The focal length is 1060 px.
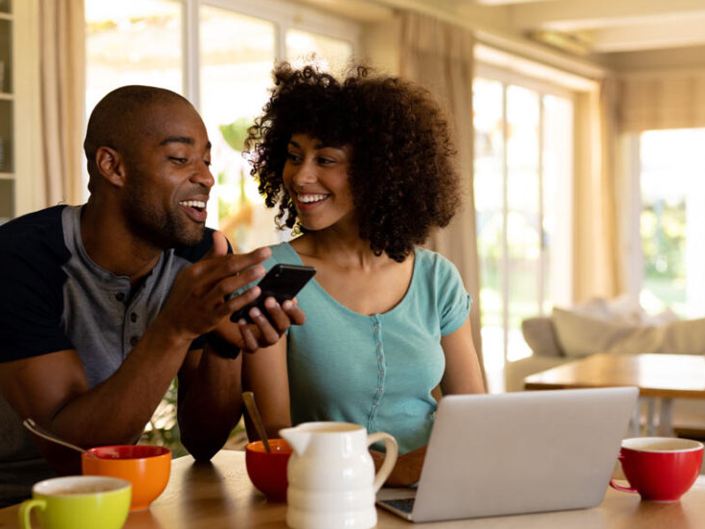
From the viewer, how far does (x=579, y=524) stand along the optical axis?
128cm

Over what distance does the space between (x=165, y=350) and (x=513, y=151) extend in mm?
6644

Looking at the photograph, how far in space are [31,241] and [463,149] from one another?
15.5 feet

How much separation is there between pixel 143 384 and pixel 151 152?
0.46 metres

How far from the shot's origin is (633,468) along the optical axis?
4.56 feet

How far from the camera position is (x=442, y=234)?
5.95m

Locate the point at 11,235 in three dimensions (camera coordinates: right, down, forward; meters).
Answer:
(-0.57, -0.05, 1.75)

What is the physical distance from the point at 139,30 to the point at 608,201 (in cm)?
556

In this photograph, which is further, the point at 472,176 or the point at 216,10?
the point at 472,176

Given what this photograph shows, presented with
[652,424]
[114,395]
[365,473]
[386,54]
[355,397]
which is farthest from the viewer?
[386,54]

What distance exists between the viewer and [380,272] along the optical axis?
6.86 ft

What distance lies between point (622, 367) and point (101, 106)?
8.59ft

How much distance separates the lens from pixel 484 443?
126cm

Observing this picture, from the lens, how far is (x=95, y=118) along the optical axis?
188 cm

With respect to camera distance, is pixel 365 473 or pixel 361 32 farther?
pixel 361 32

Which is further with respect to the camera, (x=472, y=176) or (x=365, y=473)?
(x=472, y=176)

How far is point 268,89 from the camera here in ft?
7.73

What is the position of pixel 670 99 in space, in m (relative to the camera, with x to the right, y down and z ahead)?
(2.69, -1.40, 9.04)

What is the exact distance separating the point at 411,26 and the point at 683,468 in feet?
15.5

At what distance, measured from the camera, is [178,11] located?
467 cm

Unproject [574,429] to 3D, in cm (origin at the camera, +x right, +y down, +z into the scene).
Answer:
(27, 20, 130)

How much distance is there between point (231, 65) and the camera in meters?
4.97

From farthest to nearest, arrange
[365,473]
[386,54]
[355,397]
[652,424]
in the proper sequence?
[386,54]
[652,424]
[355,397]
[365,473]
